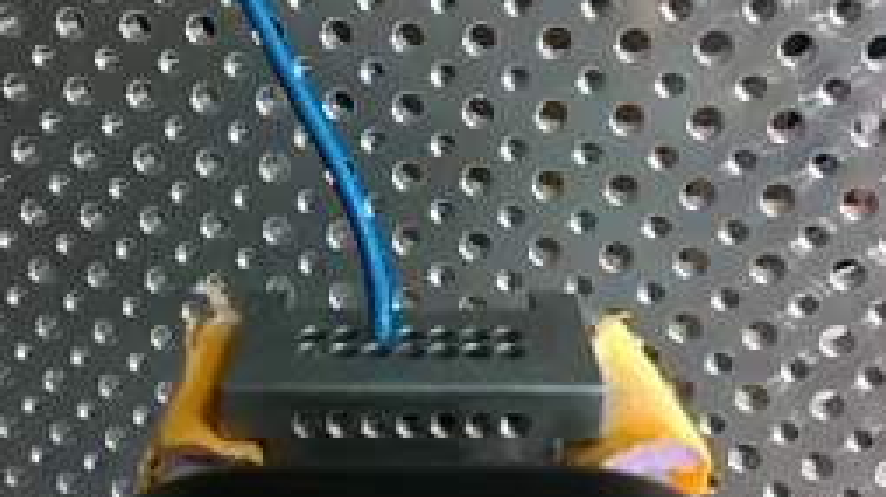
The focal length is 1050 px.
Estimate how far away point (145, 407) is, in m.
0.351
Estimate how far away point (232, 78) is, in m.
0.303
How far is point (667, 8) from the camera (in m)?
0.272
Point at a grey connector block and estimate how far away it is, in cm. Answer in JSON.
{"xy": [467, 393], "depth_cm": 11.1}
